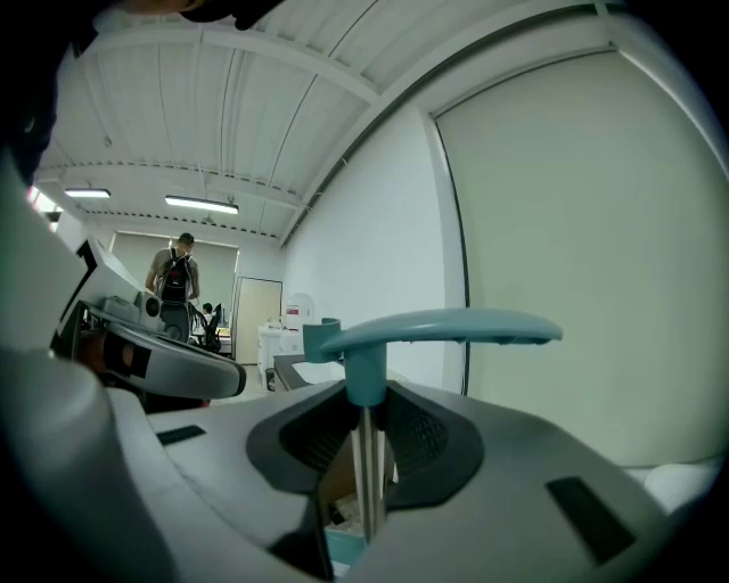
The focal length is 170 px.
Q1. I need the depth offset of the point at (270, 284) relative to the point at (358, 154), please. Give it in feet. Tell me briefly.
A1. 8 feet, approximately.

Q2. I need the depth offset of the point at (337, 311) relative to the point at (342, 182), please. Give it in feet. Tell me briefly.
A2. -1 foot, approximately.

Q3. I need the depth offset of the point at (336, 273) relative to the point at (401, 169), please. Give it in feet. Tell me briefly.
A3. 2 feet, approximately.

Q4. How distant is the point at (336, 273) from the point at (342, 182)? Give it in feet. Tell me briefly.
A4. That's roughly 4 feet.

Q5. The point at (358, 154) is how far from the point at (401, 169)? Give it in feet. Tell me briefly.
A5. Around 3 feet.

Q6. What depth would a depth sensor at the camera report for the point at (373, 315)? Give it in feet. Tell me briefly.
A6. 4 feet from the camera.

